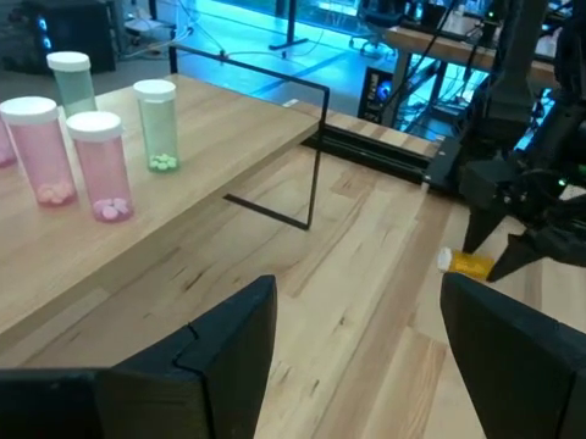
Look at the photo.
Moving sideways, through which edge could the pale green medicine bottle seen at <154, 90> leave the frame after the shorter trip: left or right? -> left
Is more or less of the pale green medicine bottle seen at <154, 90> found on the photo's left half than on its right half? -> more
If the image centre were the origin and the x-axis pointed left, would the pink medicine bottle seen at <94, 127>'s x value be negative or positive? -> positive
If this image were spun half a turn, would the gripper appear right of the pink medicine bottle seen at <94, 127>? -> no
